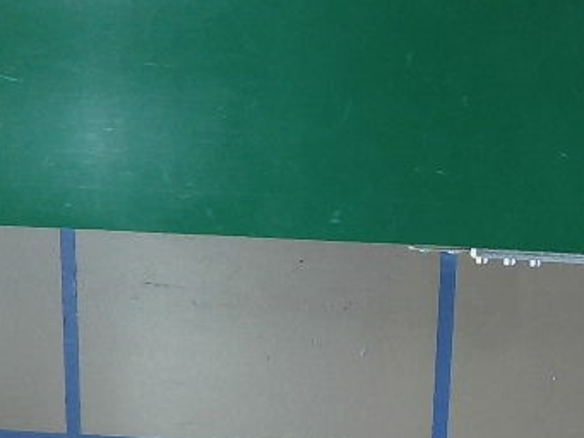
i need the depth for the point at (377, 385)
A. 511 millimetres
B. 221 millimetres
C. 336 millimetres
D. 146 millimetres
A. 511 millimetres
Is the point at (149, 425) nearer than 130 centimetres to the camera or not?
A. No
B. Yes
B. Yes
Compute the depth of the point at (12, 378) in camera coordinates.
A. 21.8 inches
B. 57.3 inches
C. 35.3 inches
A. 21.8 inches
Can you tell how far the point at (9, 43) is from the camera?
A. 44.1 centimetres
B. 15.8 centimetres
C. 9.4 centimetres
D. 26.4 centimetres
A. 44.1 centimetres
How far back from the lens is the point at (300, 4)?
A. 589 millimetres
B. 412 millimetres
B. 412 millimetres
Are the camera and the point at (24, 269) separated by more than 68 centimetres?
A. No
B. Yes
A. No
